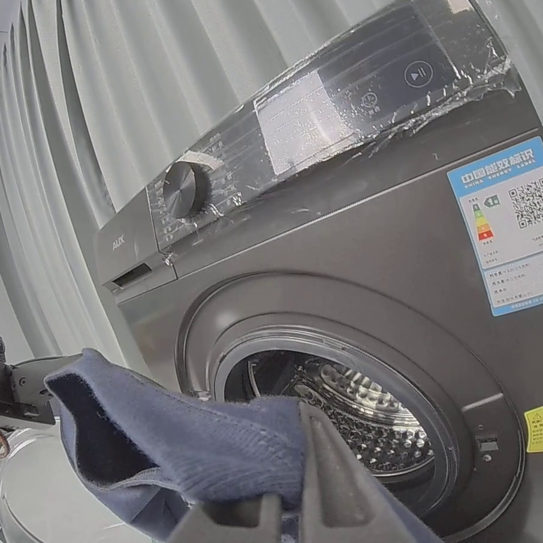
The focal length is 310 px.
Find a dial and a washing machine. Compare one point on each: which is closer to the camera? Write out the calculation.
Dial: at (184, 183), depth ≈ 30.0 cm
Washing machine: at (364, 244), depth ≈ 23.8 cm
Depths: 23.8 < 30.0
Answer: washing machine
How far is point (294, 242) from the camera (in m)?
0.269
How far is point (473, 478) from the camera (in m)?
0.245
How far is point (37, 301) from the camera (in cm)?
187.5
